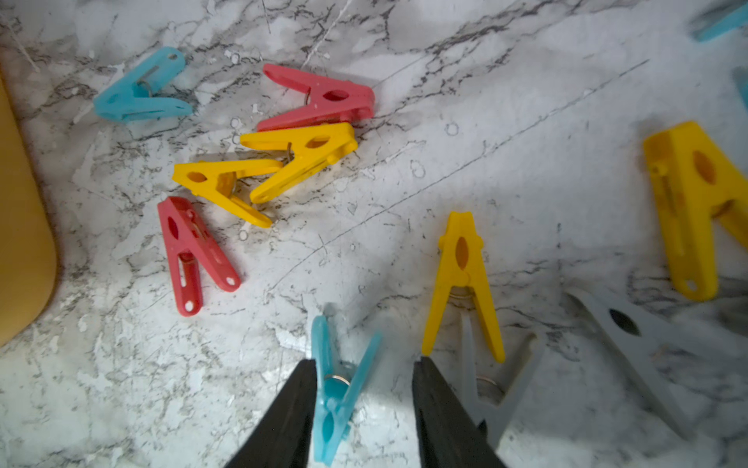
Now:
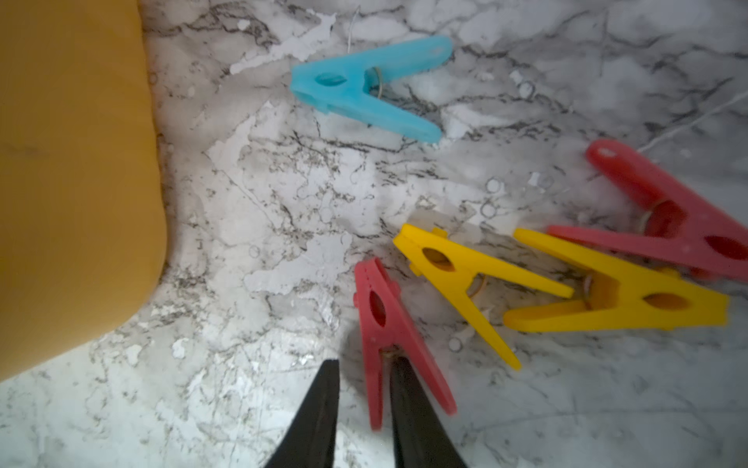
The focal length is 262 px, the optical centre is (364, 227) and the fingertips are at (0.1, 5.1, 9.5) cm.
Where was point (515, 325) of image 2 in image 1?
[253, 199]
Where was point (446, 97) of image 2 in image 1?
[194, 82]
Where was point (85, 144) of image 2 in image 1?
out of view
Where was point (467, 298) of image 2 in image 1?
[223, 196]
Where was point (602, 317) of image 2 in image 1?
[291, 168]
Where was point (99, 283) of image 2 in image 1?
out of view
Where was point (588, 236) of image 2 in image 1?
[270, 124]
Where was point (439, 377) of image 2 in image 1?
[232, 261]
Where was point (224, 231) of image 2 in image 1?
[92, 227]
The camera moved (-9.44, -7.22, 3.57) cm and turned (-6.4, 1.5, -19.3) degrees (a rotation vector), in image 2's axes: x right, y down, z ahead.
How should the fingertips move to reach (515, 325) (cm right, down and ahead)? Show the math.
Match in image 1: (253, 199)
Lens distortion: small
Corrected for the turn = (253, 199) rotated by (6.4, -1.5, 19.3) degrees = (263, 131)
Parallax in x = 263 − 515 = -252 px
Pixels from centre = 263 − 364 = -101 px
Depth = (focal length × move right − pixels from centre × move ahead) / parallax = (262 × (-9.44) − (-101) × 3.57) / (-252) = (-2473.28 − (-360.57)) / (-252) = -2112.71 / (-252) = 8.4 cm
Right of the camera ≈ 4.8 cm
Down from the camera ≈ 2.9 cm
From the fingertips = (right, down, depth) − fingertips = (4.8, 2.9, 8.4) − (0.1, 5.1, 9.5) = (4.7, -2.2, -1.1) cm
Between the fingers? no
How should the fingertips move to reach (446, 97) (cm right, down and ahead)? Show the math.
Match in image 1: (194, 82)
Lens distortion: small
Corrected for the turn = (194, 82) rotated by (6.4, -1.5, 19.3) degrees = (238, -17)
Parallax in x = 238 − 446 = -208 px
Pixels from centre = 238 − 364 = -126 px
Depth = (focal length × move right − pixels from centre × move ahead) / parallax = (262 × (-9.44) − (-126) × 3.57) / (-208) = (-2473.28 − (-449.82)) / (-208) = -2023.46 / (-208) = 9.7 cm
Right of the camera ≈ 3.0 cm
Down from the camera ≈ -4.5 cm
From the fingertips = (right, down, depth) − fingertips = (3.0, -4.5, 9.7) − (0.1, 5.1, 9.5) = (2.9, -9.6, 0.2) cm
Between the fingers? no
